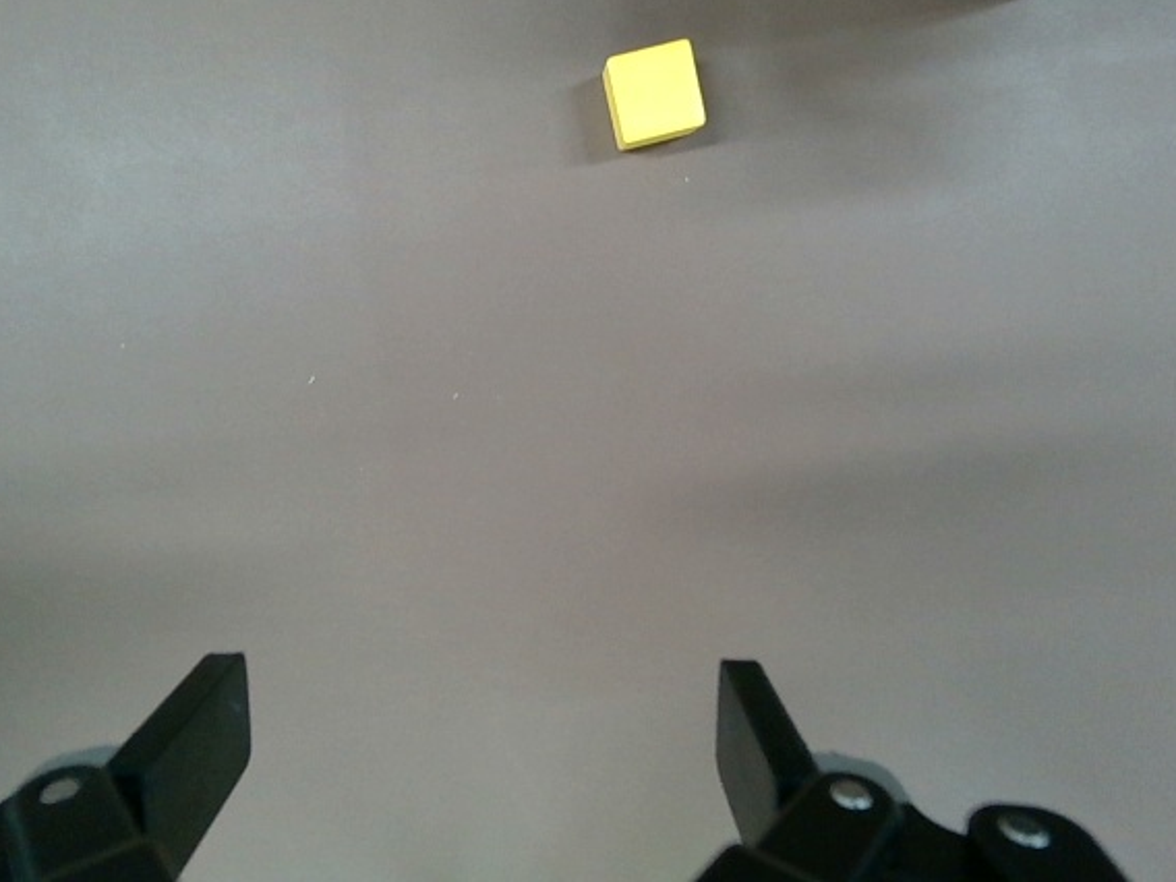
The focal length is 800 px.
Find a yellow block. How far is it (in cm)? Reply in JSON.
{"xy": [651, 83], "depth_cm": 45.9}
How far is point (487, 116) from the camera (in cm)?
51.6
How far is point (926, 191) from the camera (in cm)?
52.3
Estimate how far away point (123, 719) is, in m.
0.60
